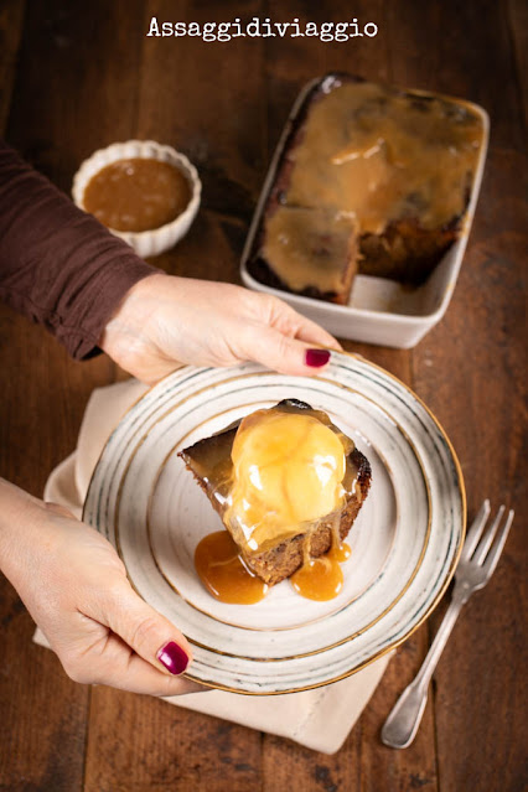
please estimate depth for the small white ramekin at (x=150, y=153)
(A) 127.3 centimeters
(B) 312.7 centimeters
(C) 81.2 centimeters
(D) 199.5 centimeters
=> C
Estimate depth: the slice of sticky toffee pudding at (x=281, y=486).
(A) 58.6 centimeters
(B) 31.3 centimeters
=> A
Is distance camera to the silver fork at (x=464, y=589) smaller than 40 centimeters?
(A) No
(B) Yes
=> A
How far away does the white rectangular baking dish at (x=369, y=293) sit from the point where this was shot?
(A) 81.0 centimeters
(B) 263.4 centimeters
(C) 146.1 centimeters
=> A
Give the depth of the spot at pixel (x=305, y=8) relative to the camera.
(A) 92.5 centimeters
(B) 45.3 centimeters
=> A
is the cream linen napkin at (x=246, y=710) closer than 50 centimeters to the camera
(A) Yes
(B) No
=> B
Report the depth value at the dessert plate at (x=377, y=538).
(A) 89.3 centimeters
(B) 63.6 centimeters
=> B
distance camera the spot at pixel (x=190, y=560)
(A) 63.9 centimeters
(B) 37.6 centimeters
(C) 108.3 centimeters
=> A
